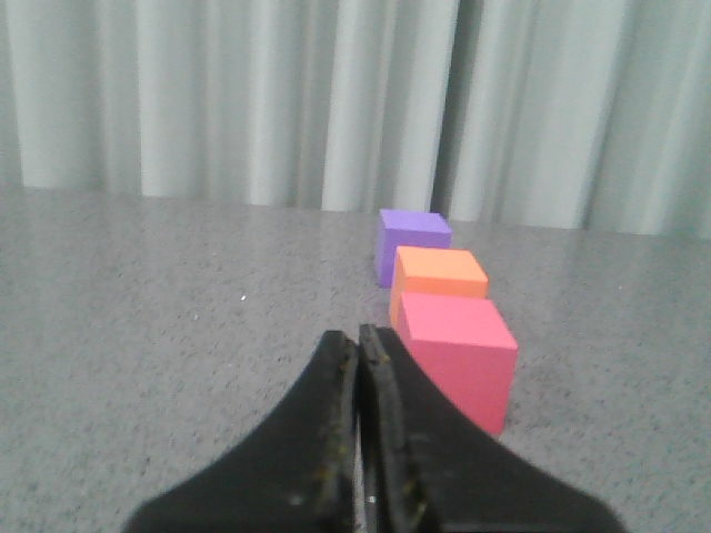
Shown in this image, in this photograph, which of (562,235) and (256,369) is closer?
(256,369)

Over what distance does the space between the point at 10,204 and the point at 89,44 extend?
21.4 cm

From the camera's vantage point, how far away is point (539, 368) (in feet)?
1.325

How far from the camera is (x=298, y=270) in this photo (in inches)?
20.84

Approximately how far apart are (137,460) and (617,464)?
263 mm

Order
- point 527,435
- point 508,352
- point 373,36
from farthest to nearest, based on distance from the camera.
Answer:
point 373,36 → point 527,435 → point 508,352

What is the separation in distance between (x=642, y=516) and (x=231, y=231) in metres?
0.467

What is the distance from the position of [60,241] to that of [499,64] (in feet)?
1.769

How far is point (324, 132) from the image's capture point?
71.8cm

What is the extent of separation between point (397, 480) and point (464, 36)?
694 mm

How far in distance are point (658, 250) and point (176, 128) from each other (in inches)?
25.05

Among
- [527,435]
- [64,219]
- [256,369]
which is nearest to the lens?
[527,435]

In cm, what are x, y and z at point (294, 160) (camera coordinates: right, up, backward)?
(-8.3, 11.0, -73.6)

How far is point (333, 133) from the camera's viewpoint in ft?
2.291

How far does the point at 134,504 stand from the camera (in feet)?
0.835

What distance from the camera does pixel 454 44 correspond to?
697 mm

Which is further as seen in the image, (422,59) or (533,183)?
(533,183)

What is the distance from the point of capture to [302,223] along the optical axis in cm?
66.5

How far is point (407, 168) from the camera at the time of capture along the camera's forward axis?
2.406ft

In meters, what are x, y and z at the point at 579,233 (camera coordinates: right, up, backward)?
(0.301, 0.011, -0.741)

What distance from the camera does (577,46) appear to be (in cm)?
69.0

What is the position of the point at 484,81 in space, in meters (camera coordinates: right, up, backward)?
(0.162, 0.201, -0.688)
